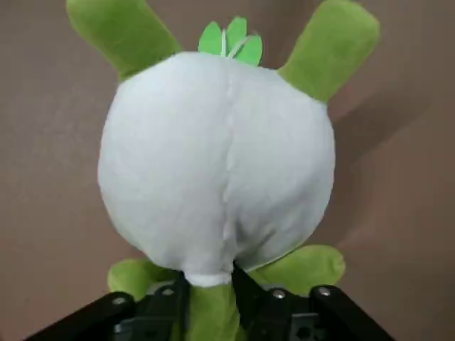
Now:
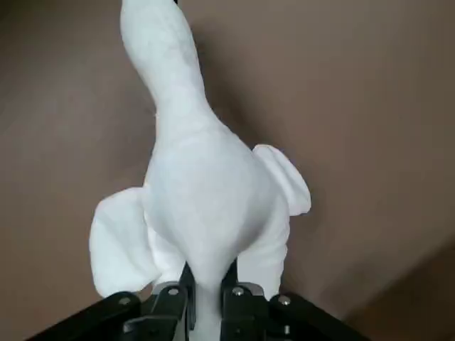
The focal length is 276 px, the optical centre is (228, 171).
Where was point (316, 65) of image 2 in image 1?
[69, 182]
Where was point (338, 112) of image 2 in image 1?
[94, 243]
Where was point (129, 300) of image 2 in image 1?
on the gripper
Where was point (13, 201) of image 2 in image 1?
out of view
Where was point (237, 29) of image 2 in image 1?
out of view
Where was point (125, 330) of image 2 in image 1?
on the gripper
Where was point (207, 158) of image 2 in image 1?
out of view
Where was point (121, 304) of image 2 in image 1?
on the gripper
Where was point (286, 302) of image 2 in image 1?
on the gripper
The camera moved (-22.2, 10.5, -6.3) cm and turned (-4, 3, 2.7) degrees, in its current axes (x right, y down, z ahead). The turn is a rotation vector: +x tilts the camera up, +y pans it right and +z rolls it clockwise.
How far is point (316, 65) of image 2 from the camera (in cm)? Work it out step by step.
Same point in image 1: (69, 182)
Lens distortion: small
Corrected for the turn = (69, 182) rotated by (4, -3, -2.7) degrees = (50, 171)
Disparity in x = 50 - 316 = -266 px
Pixels from centre = 50 - 228 = -178 px
Depth = (focal length * move right - pixels from centre * move ahead) / disparity = (276 * (-22.2) - (-178) * (-6.3)) / (-266) = (-6127.2 - 1121.4) / (-266) = -7248.6 / (-266) = 27.3 cm
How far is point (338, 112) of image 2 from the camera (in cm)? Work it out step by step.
Same point in image 1: (94, 243)
Lens distortion: small
Corrected for the turn = (94, 243) rotated by (4, -3, -2.7) degrees = (81, 231)
Disparity in x = 81 - 338 = -257 px
Pixels from centre = 81 - 228 = -147 px
Depth = (focal length * move right - pixels from centre * move ahead) / disparity = (276 * (-22.2) - (-147) * (-6.3)) / (-257) = (-6127.2 - 926.1) / (-257) = -7053.3 / (-257) = 27.4 cm
